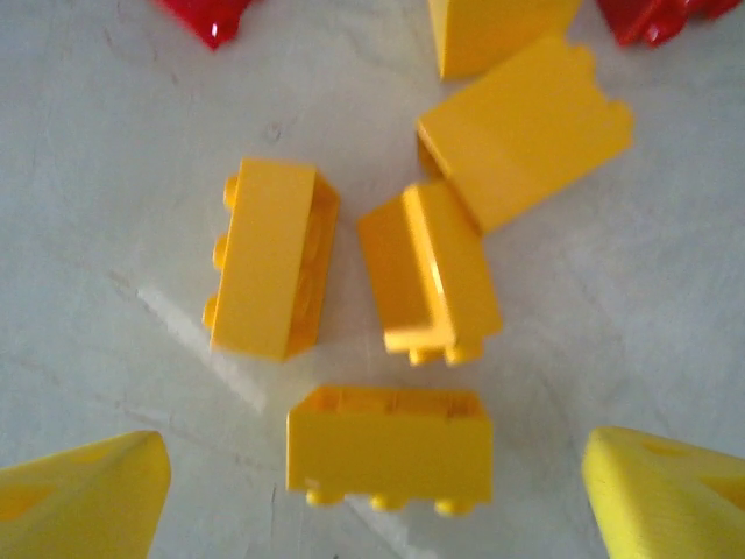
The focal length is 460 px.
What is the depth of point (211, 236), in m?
0.15
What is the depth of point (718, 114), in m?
0.13
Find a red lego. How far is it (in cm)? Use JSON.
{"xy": [653, 22], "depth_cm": 11.9}
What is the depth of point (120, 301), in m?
0.15
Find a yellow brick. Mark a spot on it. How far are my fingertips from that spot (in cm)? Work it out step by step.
Where the fingertips would meet: at (374, 453), depth ≈ 9.3 cm
Yellow brick: at (389, 445), depth ≈ 10.7 cm
Ahead = object depth − fingertip depth = 10.7 − 9.3 = 1.4 cm
Right of the fingertips ≈ 0.4 cm
Down from the fingertips ≈ 0.3 cm
Total distance = √(ahead² + right² + down²) = √(1.4² + 0.4² + 0.3²) = 1.5 cm
